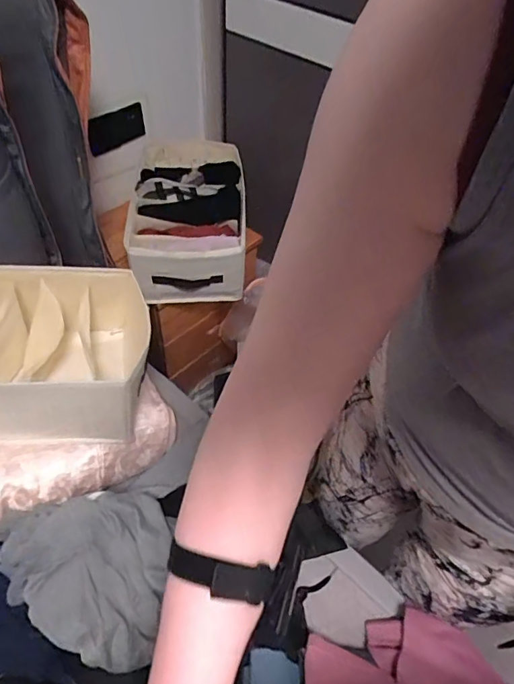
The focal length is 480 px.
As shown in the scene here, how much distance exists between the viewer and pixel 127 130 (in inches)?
50.50

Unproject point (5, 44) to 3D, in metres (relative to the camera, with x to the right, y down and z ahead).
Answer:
(-0.413, -0.489, 0.783)

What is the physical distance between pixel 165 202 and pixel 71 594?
0.866m

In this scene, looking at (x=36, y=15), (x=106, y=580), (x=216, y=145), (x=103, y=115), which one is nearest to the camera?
(x=106, y=580)

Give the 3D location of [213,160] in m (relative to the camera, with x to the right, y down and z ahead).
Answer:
(-0.117, -0.491, 1.285)

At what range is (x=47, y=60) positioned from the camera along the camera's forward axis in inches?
32.46

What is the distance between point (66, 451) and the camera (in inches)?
30.04

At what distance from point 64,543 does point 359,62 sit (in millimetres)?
677

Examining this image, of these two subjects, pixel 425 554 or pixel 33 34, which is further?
pixel 33 34

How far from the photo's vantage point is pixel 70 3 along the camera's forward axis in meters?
0.775

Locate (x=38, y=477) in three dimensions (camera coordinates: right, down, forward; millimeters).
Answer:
(-337, 208, 732)

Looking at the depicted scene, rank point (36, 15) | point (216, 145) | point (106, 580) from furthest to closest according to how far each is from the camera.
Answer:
point (216, 145)
point (36, 15)
point (106, 580)

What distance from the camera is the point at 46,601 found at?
639 mm

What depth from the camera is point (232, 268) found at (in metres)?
1.083

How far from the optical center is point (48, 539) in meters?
0.651

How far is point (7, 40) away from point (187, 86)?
2.220 feet

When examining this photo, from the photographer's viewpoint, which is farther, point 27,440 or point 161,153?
point 161,153

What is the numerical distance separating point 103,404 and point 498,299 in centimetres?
58.6

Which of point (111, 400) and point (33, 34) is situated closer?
point (111, 400)

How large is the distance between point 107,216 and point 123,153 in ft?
0.584

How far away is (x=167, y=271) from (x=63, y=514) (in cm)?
55.2

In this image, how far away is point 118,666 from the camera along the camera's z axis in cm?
61.1

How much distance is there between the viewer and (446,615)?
2.265 feet
